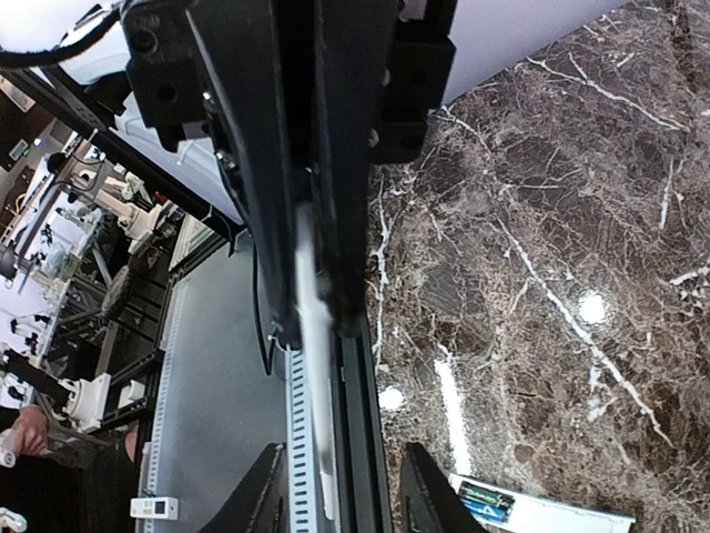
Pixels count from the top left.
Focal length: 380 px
What depth does the camera see the spot at column 514, row 273 at?
Answer: It's about 34.3 centimetres away.
Tell me if the spot at column 357, row 231 is beyond 20 centimetres from the camera. Write 1 for yes and 0 for no.
Answer: 0
Now find how far the spot at column 139, row 163 is from the spot at column 54, row 331.
Answer: Somewhere around 290.0 centimetres.
